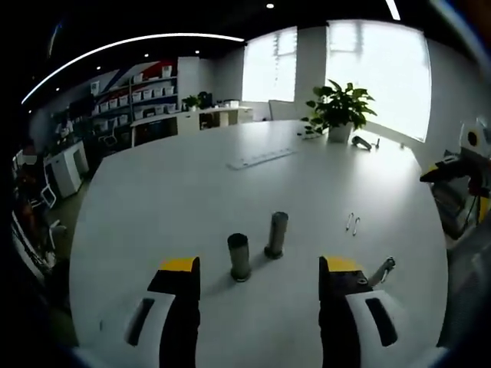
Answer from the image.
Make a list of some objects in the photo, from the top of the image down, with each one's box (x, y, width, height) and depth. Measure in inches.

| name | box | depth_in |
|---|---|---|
| white storage bin | [162, 65, 10, 13] | 125.6 |
| green potted plant | [302, 80, 75, 63] | 28.0 |
| white storage bin | [164, 86, 10, 10] | 141.0 |
| white storage bin | [153, 87, 10, 10] | 133.3 |
| white storage bin | [143, 89, 9, 11] | 125.8 |
| white storage bin | [132, 91, 10, 11] | 119.1 |
| green potted plant | [183, 95, 17, 16] | 103.1 |
| white storage bin | [155, 105, 10, 10] | 145.0 |
| white cabinet | [176, 112, 24, 23] | 95.1 |
| black cylindrical object | [265, 212, 23, 47] | 7.6 |
| black cylindrical object | [227, 233, 24, 49] | 5.6 |

